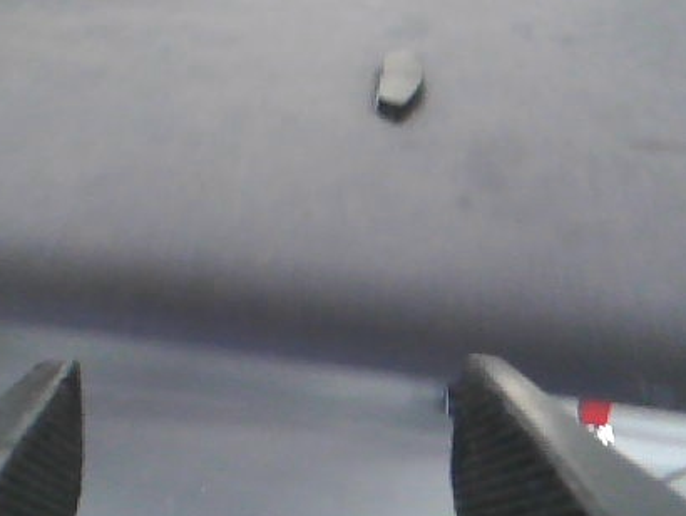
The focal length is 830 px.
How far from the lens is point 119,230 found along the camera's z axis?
0.56 m

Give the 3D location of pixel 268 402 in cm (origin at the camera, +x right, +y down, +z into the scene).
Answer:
(-13.5, 26.2, 150.8)

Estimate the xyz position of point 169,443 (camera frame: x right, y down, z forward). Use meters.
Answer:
(-0.300, 0.320, 1.433)

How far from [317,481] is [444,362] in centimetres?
90.2

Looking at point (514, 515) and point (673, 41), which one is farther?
point (673, 41)

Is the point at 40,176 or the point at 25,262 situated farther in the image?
the point at 40,176

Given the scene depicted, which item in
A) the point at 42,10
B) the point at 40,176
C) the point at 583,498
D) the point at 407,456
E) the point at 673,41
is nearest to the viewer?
the point at 583,498

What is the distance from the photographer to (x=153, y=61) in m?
0.75

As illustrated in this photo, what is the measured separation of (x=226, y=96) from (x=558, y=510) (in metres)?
0.64

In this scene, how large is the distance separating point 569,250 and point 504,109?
17.5cm

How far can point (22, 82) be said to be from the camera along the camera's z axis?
721 mm

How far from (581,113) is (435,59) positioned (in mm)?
145

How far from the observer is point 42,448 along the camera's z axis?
0.317 feet

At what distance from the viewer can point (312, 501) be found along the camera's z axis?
135.3 cm

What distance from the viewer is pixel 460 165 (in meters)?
0.61

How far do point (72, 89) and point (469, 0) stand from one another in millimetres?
417

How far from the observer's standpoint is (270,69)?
0.74m

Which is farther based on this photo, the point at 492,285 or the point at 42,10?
the point at 42,10

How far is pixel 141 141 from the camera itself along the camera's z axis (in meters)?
0.64

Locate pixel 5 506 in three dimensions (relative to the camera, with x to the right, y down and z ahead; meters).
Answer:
(-0.035, 0.026, 0.085)

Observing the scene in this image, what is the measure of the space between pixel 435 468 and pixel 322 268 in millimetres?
948

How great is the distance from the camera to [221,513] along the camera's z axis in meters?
1.33

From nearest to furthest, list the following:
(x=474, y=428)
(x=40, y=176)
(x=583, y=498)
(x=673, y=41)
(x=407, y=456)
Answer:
(x=583, y=498)
(x=474, y=428)
(x=40, y=176)
(x=673, y=41)
(x=407, y=456)
